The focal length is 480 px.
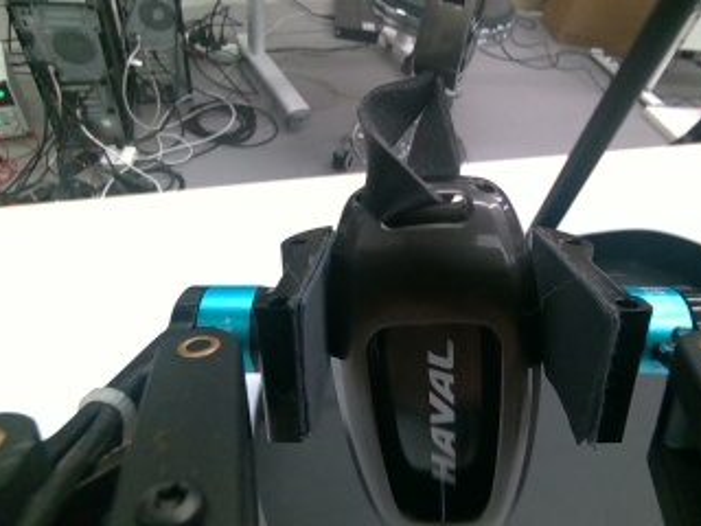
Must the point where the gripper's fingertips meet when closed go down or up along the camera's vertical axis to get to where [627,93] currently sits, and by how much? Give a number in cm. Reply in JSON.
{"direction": "up", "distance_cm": 6.8}

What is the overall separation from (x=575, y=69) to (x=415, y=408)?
2546 millimetres

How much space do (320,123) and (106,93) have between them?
1.958 ft

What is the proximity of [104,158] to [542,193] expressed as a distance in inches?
47.38

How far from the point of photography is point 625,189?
385mm

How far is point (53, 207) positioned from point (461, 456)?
0.277 meters

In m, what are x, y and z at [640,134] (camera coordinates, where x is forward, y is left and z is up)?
(1.815, -1.174, 0.518)

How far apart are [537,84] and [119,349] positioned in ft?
7.113

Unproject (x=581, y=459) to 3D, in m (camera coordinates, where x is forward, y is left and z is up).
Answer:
(0.207, -0.105, -0.089)

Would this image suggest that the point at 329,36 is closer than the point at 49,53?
No

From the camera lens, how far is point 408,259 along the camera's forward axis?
9.5cm

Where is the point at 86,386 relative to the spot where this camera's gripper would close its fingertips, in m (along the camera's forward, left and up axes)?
(0.098, 0.131, -0.046)

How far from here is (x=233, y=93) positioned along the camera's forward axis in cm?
160.2

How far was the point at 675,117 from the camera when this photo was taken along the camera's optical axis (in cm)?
191.2

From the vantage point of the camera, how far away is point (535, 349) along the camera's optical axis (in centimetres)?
9.6

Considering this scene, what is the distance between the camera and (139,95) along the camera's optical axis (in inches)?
55.24

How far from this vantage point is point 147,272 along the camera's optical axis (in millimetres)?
256

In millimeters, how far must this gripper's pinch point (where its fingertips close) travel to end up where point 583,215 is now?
287

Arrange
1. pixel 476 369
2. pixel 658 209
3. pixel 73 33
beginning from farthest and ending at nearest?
pixel 73 33, pixel 658 209, pixel 476 369

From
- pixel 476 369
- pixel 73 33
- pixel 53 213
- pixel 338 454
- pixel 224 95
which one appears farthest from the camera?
pixel 224 95

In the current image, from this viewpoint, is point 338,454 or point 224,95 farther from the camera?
point 224,95

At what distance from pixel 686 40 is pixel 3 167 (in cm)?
244.5

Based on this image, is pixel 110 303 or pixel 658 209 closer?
pixel 110 303

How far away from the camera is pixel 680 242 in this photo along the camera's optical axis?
0.267 meters

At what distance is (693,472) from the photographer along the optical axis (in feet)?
0.213

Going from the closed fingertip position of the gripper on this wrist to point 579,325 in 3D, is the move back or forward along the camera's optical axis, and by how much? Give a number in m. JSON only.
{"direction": "back", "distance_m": 0.031}

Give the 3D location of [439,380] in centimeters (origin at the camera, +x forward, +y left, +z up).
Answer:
(9.5, -1.8, -2.4)
